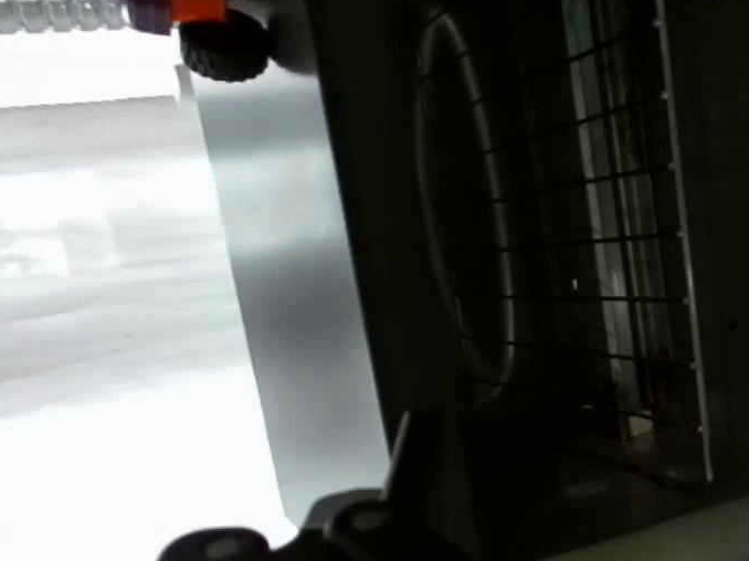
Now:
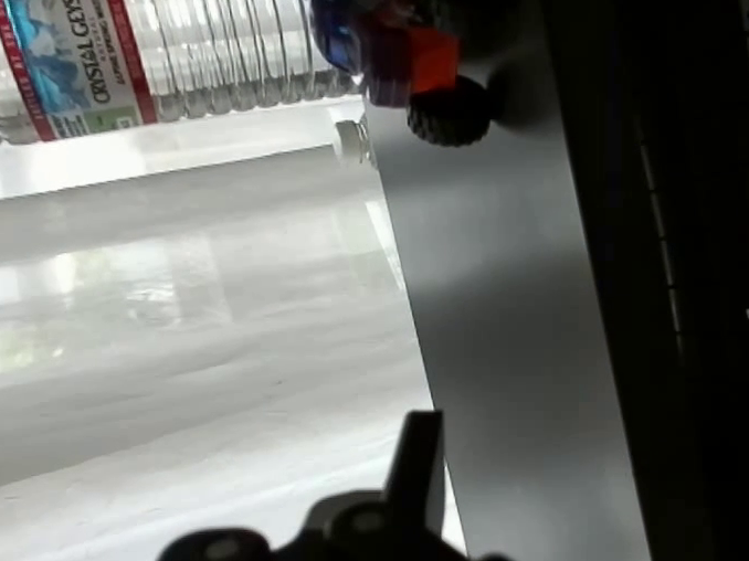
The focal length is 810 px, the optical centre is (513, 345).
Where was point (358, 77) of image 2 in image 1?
[118, 0]
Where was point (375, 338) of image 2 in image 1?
[233, 295]
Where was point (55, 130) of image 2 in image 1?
out of view
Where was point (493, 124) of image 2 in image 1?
[272, 63]
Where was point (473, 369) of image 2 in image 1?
[273, 316]
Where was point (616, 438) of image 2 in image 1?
[368, 379]
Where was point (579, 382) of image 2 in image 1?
[342, 324]
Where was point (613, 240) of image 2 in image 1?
[367, 182]
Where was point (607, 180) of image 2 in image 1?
[361, 122]
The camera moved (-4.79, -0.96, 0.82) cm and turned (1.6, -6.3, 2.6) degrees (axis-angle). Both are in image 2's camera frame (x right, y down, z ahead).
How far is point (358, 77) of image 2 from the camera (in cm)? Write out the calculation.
Match in image 1: (118, 0)
Lens distortion: small
With the camera's turn undone = (118, 0) rotated by (-1.6, 6.3, -2.6) degrees = (213, 57)
Disparity in x = 213 − 358 = -145 px
Pixels from centre = 213 − 513 = -300 px
Depth = (focal length × move right − pixels from centre × move ahead) ÷ disparity = (810 × (-4.79) − (-300) × 0.82) ÷ (-145) = (-3879.9 − (-246)) ÷ (-145) = -3633.9 ÷ (-145) = 25.1 cm
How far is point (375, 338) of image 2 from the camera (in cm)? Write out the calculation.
Match in image 1: (233, 295)
Lens distortion: small
With the camera's turn undone = (233, 295) rotated by (-1.6, 6.3, -2.6) degrees = (328, 329)
Disparity in x = 328 − 375 = -47 px
Pixels from centre = 328 − 513 = -185 px
Depth = (focal length × move right − pixels from centre × move ahead) ÷ disparity = (810 × (-4.79) − (-185) × 0.82) ÷ (-47) = (-3879.9 − (-151.7)) ÷ (-47) = -3728.2 ÷ (-47) = 79.3 cm
